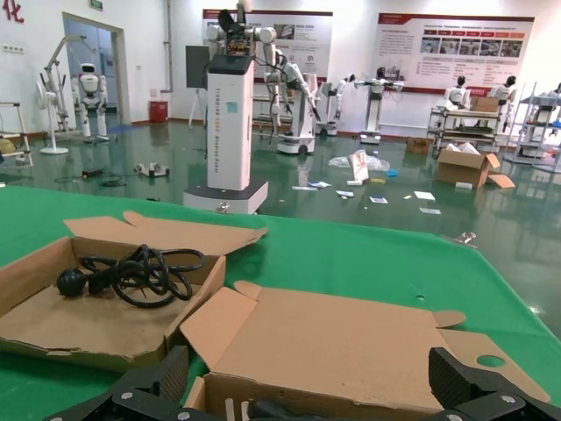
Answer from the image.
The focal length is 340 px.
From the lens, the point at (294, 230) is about 0.73 m away.
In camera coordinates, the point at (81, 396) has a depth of 0.32 m.
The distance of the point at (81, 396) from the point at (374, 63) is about 6.90 m.
